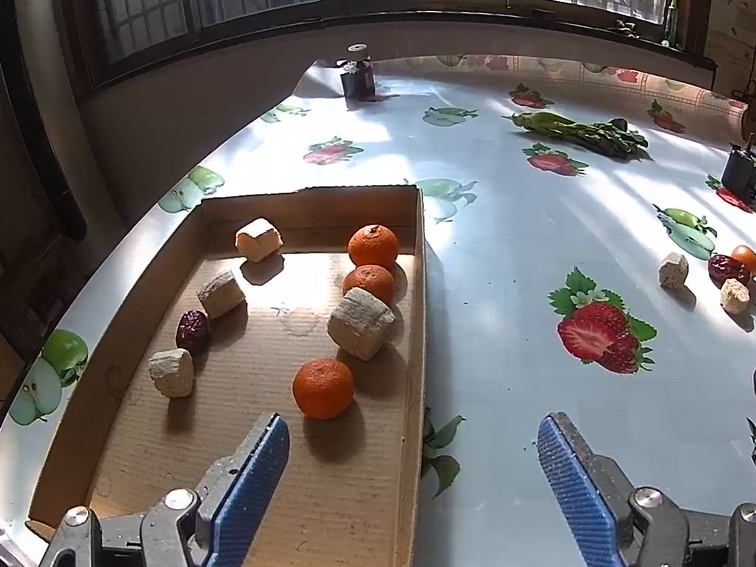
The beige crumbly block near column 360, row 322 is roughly 0.03 m across.
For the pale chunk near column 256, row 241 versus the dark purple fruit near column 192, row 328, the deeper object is the pale chunk.
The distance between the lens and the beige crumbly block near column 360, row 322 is 0.21 m.
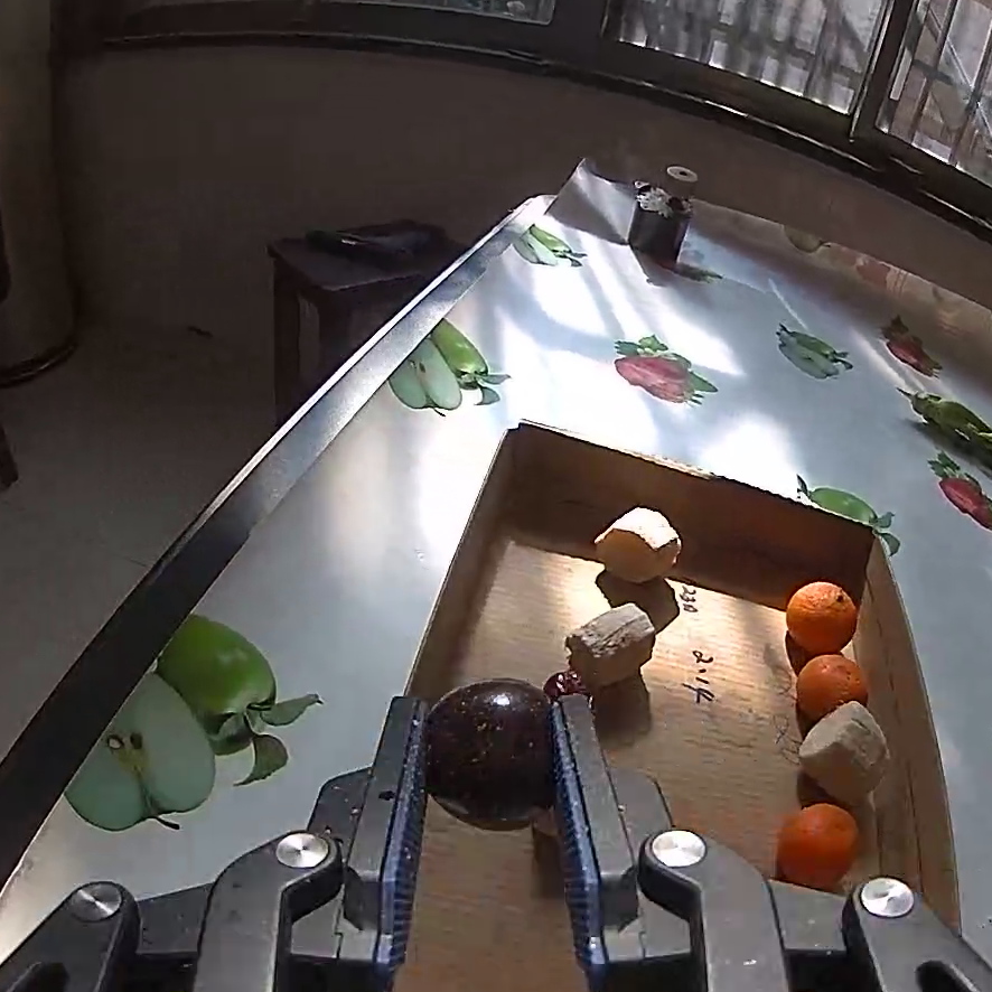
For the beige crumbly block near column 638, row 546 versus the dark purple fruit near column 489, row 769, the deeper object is the beige crumbly block.
